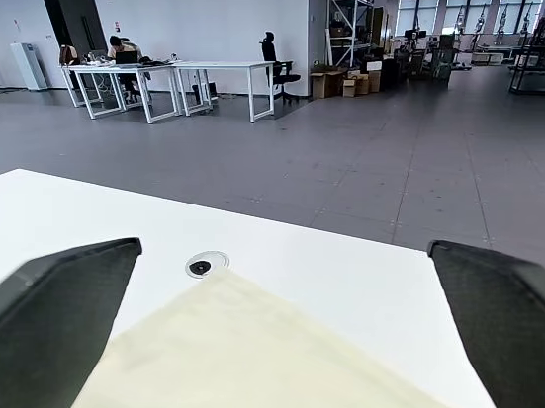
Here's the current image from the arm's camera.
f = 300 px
<question>What is the distance between the camera and the surface at (379, 344), in cm? Answer in JSON.</question>
<answer>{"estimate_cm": 27.8}</answer>
<question>Depth estimate for the surface at (263, 246), please. I need it in cm. Answer in JSON.</question>
<answer>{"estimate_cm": 43.0}</answer>
<question>What's the camera's distance to the surface at (80, 286), in cm? Answer in JSON.</question>
<answer>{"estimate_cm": 7.1}</answer>
